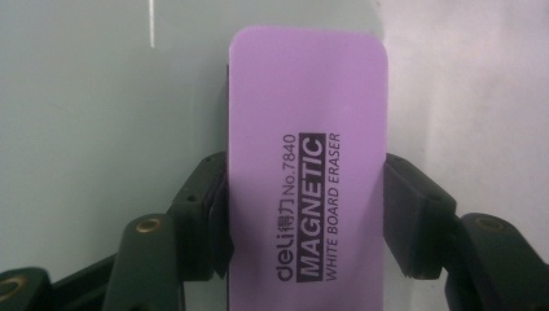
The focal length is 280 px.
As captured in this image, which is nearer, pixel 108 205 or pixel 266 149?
pixel 266 149

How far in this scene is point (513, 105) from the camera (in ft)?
0.510

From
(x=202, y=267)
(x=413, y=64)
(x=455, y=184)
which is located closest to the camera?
(x=202, y=267)

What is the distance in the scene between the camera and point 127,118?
0.148m

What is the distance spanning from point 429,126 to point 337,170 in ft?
0.384

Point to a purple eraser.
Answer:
(307, 170)

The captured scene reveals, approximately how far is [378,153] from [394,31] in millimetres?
156

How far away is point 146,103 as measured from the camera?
151 millimetres

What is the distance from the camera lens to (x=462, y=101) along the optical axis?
165mm

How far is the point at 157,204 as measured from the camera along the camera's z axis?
0.143 m

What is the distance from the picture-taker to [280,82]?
0.261 ft

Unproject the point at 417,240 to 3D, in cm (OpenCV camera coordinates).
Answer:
(3.4, 2.0, 6.7)

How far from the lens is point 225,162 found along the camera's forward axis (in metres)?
0.088

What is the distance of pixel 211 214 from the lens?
0.067 meters

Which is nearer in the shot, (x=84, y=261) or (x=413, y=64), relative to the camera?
(x=84, y=261)

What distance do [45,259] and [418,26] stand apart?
258mm

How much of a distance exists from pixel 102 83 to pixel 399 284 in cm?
18.6

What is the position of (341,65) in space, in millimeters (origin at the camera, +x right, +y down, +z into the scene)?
(19, -26, 81)
